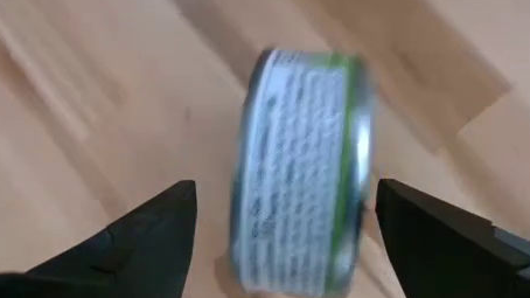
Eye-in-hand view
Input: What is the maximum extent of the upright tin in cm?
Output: 6.7
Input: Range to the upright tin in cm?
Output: 9.4
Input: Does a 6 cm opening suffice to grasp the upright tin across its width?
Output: Yes
